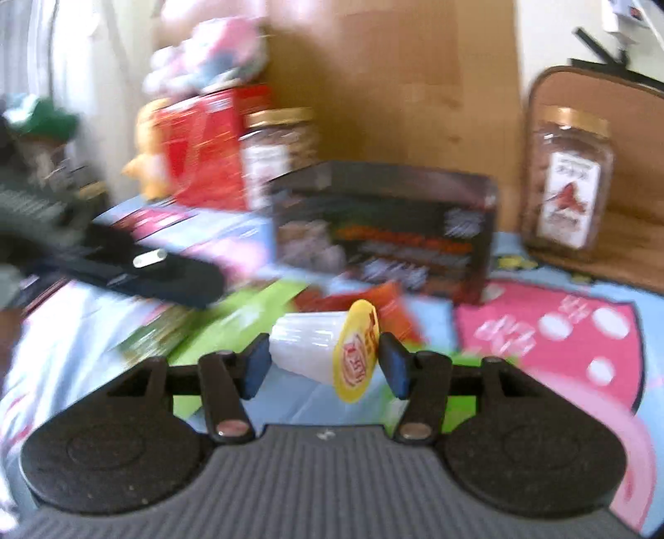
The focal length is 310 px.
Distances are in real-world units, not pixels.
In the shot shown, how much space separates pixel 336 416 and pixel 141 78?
0.912 m

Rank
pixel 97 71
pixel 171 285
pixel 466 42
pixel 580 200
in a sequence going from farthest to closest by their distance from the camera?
pixel 97 71 → pixel 466 42 → pixel 580 200 → pixel 171 285

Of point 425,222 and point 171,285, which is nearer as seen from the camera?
point 171,285

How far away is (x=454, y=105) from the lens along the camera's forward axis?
359mm

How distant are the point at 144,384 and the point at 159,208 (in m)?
0.546

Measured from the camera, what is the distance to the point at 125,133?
664 millimetres

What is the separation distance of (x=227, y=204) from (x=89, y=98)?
0.618 meters

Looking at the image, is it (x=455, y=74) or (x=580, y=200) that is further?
(x=455, y=74)

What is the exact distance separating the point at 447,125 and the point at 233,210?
347 millimetres

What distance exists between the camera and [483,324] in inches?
7.98

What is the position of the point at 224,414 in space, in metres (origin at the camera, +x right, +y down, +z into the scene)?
(-0.023, 0.033, 0.061)

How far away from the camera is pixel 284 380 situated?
0.582 ft

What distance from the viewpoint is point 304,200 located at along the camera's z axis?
252 mm

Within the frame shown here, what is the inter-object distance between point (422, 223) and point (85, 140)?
3.149 feet

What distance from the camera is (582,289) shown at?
21.8 centimetres

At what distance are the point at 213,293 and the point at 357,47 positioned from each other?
436 mm

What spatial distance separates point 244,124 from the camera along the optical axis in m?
0.400

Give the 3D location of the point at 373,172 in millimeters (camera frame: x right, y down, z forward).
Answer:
(53, -105, 329)

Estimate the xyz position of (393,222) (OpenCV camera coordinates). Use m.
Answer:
(0.050, -0.033, 0.223)

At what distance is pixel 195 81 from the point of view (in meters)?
0.405

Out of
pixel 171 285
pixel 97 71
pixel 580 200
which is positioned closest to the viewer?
pixel 171 285

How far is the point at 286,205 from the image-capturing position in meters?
0.263

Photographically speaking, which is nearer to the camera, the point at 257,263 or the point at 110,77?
the point at 257,263
